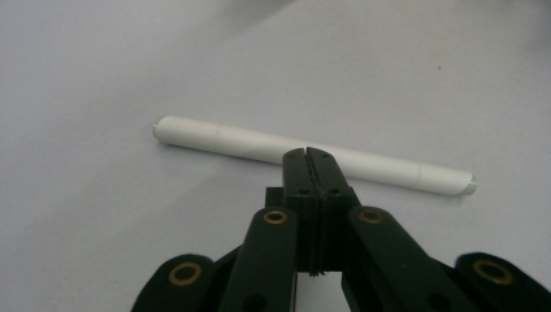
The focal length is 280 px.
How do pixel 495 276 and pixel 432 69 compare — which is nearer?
pixel 495 276

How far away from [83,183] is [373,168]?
126mm

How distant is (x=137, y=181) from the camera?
0.400ft

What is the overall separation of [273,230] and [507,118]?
16.5 cm

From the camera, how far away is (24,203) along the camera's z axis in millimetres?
114

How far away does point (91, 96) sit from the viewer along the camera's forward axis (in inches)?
5.37

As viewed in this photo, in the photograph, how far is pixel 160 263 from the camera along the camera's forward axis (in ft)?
0.361

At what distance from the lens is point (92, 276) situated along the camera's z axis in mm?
106

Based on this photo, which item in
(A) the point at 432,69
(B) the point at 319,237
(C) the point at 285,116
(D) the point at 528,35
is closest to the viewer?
(B) the point at 319,237

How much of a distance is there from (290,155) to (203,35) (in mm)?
103

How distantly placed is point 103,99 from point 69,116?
16 millimetres

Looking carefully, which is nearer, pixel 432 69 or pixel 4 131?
pixel 4 131

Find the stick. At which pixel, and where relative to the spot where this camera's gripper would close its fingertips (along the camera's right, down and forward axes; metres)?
(221, 138), offset (-0.033, -0.015, 0.009)

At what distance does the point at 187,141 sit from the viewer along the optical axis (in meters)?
0.124

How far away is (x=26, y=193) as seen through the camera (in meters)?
0.116

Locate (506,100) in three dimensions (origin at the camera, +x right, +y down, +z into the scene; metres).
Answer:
(0.134, -0.032, 0.163)

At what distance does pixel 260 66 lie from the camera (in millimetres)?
155

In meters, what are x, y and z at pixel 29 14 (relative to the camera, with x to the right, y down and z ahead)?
(-0.134, -0.077, 0.153)
